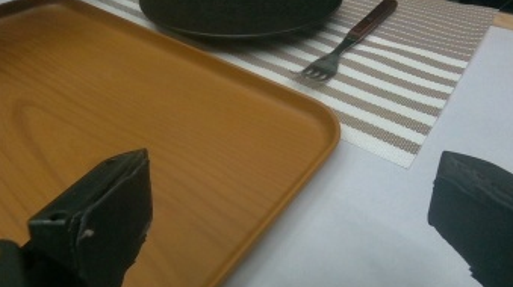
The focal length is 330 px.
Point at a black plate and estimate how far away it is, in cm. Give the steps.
Position in the image: (214, 2)
Opposite edges: (139, 3), (341, 3)
Size in the image = 341 - 139 = 202 px
Physical size ~ 20.1 cm
Distance from the camera = focal length * physical size / size in the image = 330 * 20.1 / 202 = 32.8 cm
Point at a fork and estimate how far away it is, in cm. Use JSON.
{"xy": [320, 70], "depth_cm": 27.6}
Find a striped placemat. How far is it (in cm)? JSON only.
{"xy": [389, 89], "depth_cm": 26.0}
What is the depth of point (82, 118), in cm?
23.7
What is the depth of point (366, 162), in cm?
20.8
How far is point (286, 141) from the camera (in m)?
0.22
